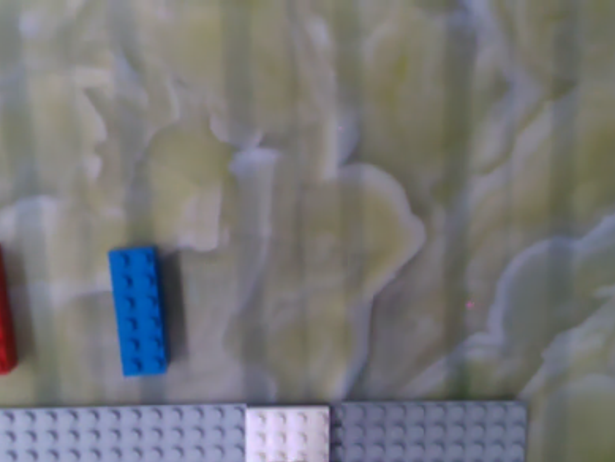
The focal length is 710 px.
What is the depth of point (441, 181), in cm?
26.9
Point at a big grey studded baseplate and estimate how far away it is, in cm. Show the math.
Pixel: (435, 448)
Edges: (332, 456), (524, 456)
Size in the image = 524 − 332 = 192 px
Physical size ≈ 7.8 cm
Distance = focal length × physical size / size in the image = 710 × 7.8 / 192 = 28.8 cm
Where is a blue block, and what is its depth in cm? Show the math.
Pixel: (133, 261)
Edges: (131, 249), (147, 373)
Size in the image = √((147 − 131)² + (373 − 249)²) = 125 px
Physical size ≈ 4.7 cm
Distance = focal length × physical size / size in the image = 710 × 4.7 / 125 = 26.7 cm
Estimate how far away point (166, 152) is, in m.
0.263
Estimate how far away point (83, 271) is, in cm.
26.9
